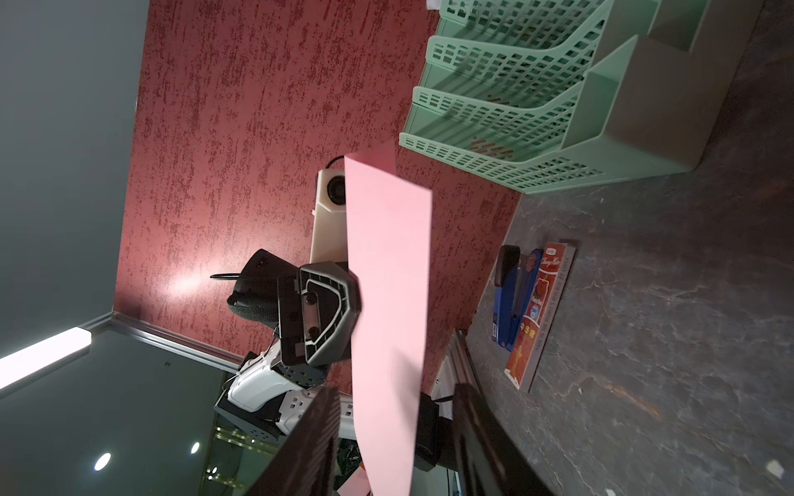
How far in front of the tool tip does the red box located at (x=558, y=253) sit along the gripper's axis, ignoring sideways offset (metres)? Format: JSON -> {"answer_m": 0.271}
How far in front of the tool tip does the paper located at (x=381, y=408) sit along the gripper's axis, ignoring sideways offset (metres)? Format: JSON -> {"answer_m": 0.020}
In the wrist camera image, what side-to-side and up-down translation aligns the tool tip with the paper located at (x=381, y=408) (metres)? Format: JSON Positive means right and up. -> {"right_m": -0.005, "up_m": -0.033}
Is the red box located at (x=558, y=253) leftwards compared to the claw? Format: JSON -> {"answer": false}
